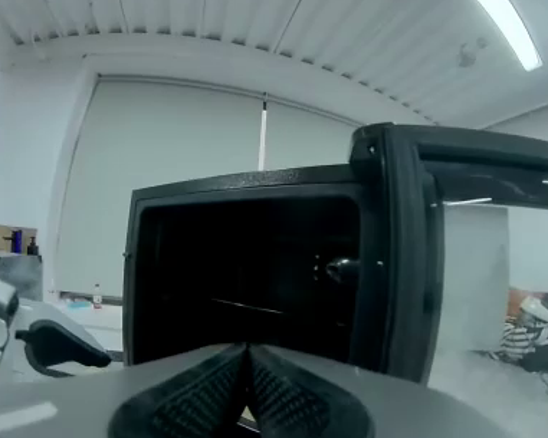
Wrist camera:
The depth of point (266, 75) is 1.98 m.
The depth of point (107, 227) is 1.50 m.
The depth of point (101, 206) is 1.50 m.
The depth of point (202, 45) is 1.70 m.
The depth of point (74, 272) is 1.34 m.
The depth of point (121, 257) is 1.51 m.
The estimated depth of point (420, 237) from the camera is 0.12 m.
